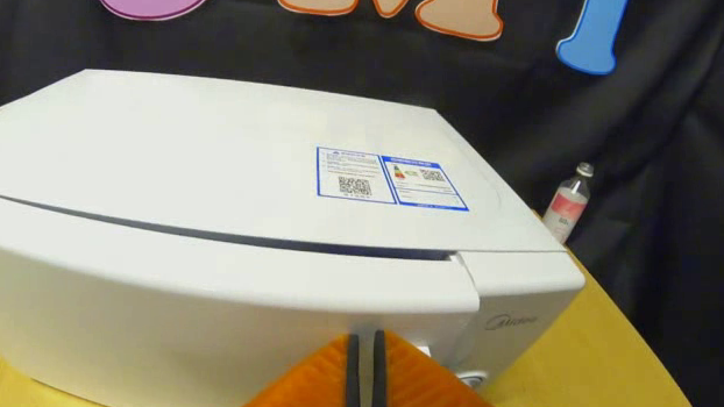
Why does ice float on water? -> Ice floats because it is less dense than liquid water.
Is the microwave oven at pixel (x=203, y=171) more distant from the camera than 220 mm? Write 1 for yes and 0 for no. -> 0
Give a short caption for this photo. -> White Midea appliance on a yellow table
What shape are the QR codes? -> The QR codes are square.
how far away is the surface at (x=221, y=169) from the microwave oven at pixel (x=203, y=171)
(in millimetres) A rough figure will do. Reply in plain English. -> Roughly 10 mm.
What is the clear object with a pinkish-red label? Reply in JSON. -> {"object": "bottle"}
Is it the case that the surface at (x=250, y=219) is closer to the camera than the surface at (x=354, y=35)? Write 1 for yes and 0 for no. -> 1
